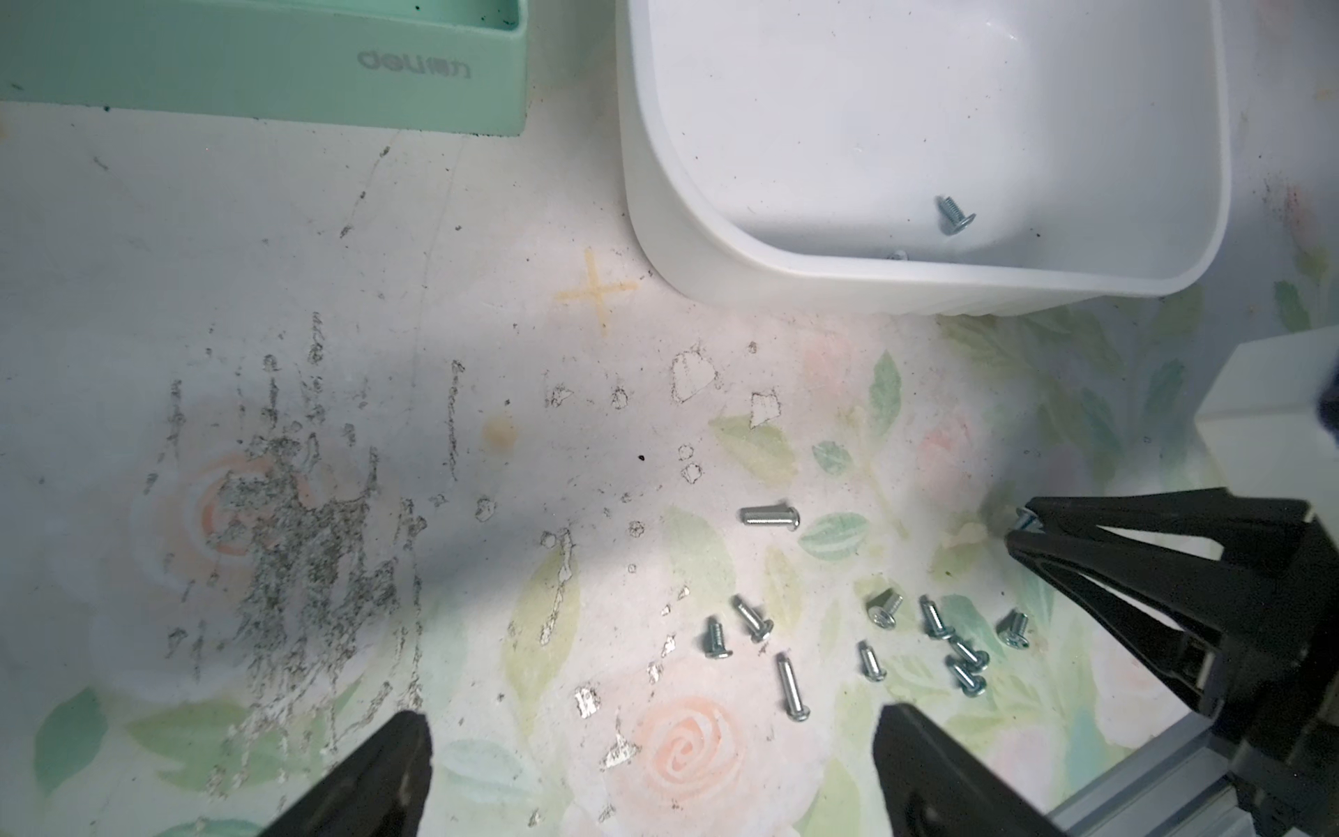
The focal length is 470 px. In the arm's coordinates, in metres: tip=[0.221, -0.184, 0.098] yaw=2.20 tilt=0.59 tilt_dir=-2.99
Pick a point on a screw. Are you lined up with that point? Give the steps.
Screw: at (797, 710)
Spot straight below the gripper: (588, 595)
Error right in the image: about 0.090 m
Error up in the image: about -0.052 m
Image right, in the arm's axes = (cos(yaw), sin(yaw)) = (cos(2.20), sin(2.20)) = (-0.589, 0.808)
Image up, in the arm's axes = (-sin(yaw), cos(yaw)) = (-0.808, -0.589)
Move = error right * image right + error up * image up = 0.090 * (-0.589, 0.808) + (-0.052) * (-0.808, -0.589) = (-0.011, 0.103) m
Goal = tip + move = (0.221, -0.184) + (-0.011, 0.103) = (0.210, -0.081) m
Distance to move = sqrt((-0.011)^2 + 0.103^2) = 0.104 m
Lined up (within 0.02 m)? 0.104 >= 0.02, so no
